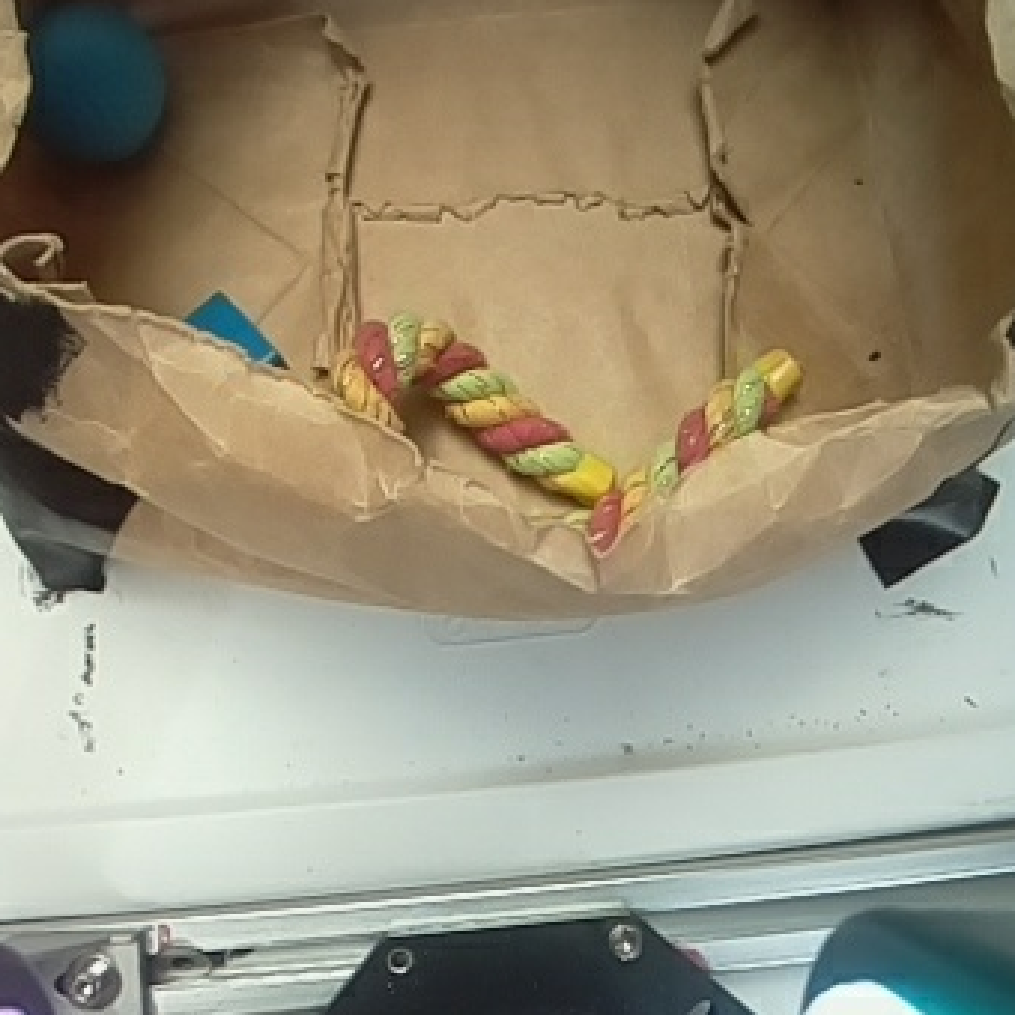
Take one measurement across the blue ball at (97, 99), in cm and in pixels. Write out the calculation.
Real size ≈ 4.1 cm
Endpoints: (97, 4), (97, 162)
Apparent size = 162 - 4 = 158 px
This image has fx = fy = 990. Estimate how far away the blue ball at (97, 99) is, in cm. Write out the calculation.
Depth = focal length × real size / apparent size = 990 × 4.1 / 158 = 25.7 cm
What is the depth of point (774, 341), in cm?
27.3
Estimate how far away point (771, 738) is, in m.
0.265
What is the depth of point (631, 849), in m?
0.264
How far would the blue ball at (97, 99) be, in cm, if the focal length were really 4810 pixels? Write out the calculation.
Depth = focal length × real size / apparent size = 4810 × 4.1 / 158 = 124.8 cm
